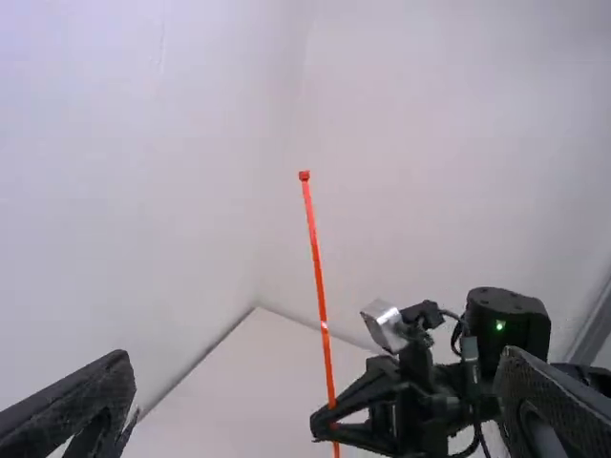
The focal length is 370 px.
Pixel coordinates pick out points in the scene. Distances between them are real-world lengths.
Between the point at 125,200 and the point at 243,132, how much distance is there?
30.9 cm

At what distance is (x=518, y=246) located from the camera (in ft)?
2.76

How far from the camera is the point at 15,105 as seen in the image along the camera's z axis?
13.11 inches

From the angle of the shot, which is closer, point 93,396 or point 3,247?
point 93,396

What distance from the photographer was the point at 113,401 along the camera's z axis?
8.4 centimetres

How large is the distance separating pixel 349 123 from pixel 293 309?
537mm

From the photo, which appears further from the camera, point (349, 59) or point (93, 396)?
point (349, 59)

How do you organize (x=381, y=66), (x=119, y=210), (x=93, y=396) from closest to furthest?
(x=93, y=396) → (x=119, y=210) → (x=381, y=66)

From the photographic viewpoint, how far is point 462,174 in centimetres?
83.9

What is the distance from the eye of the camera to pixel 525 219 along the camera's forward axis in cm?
82.2

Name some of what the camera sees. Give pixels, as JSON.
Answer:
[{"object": "tie", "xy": [320, 287]}]

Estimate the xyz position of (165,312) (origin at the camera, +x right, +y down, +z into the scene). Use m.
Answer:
(-0.264, 0.143, 0.663)

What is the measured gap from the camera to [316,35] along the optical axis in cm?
85.9

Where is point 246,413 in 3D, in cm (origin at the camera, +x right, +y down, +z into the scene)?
(-13.2, 35.6, 72.9)

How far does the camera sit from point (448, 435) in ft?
1.01

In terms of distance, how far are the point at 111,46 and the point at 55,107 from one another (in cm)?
9.4

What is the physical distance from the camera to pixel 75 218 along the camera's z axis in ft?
1.41

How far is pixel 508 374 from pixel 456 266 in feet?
2.83
